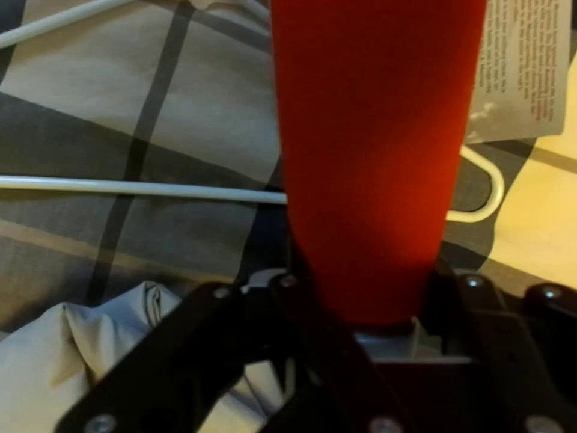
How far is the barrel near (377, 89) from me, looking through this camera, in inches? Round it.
4 inches

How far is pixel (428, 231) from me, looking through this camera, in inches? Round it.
5 inches

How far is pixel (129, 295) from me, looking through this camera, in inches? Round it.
10 inches

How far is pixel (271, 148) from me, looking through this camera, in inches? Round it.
11 inches

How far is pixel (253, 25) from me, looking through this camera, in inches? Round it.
10 inches

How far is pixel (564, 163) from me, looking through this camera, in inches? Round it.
12 inches

